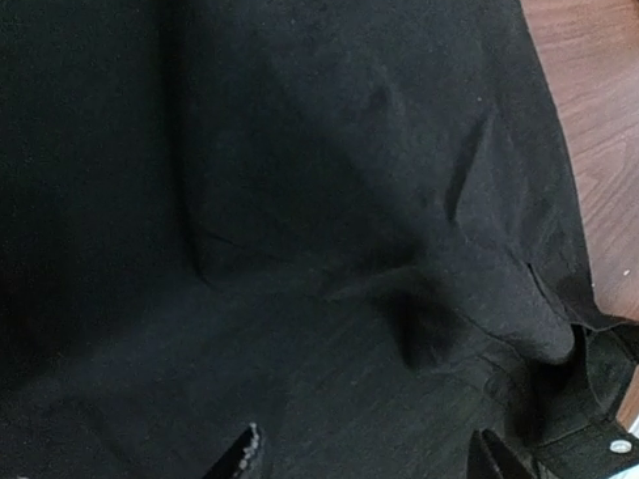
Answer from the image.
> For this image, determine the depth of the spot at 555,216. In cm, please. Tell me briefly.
The camera sees the spot at 555,216 at a depth of 23.0 cm.
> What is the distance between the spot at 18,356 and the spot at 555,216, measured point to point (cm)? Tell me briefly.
Straight-line distance, the spot at 18,356 to the spot at 555,216: 26.4 cm.
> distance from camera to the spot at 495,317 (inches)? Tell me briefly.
The spot at 495,317 is at a depth of 6.0 in.
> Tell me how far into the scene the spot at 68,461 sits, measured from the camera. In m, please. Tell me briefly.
The camera sees the spot at 68,461 at a depth of 0.123 m.
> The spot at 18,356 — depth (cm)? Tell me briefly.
The camera is separated from the spot at 18,356 by 11.6 cm.
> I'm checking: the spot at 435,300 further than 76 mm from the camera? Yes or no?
Yes.
